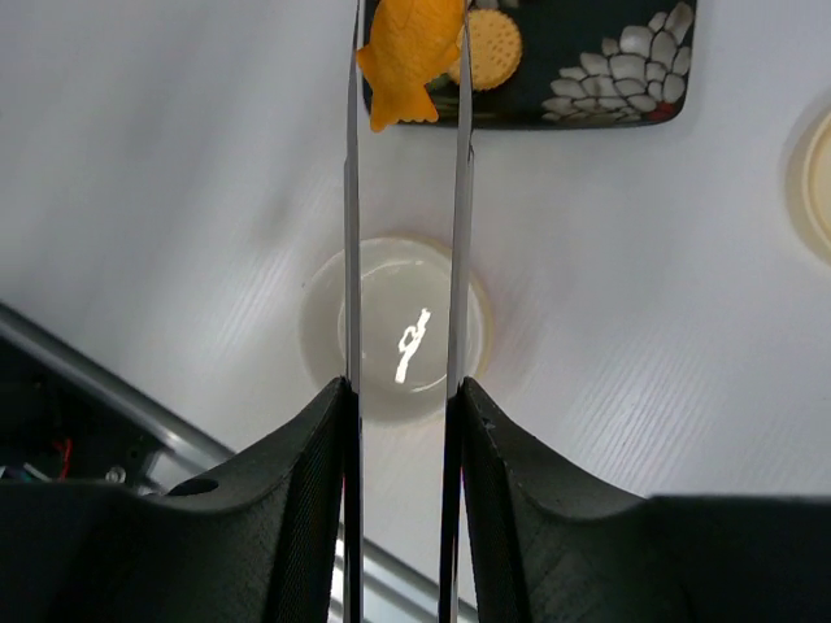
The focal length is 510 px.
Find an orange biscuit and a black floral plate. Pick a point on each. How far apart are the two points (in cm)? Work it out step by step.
Orange biscuit: pixel (495, 33), depth ≈ 30.7 cm
Black floral plate: pixel (604, 61), depth ≈ 30.5 cm
Gap in the image plane ≈ 6.8 cm
Depth gap = 30.7 - 30.5 = 0.2 cm
Distance = √(gap in the image plane² + depth gap²) = √(6.8² + 0.2²) = 6.8 cm
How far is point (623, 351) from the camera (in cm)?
31.7
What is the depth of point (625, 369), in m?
0.318
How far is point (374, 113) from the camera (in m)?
0.207
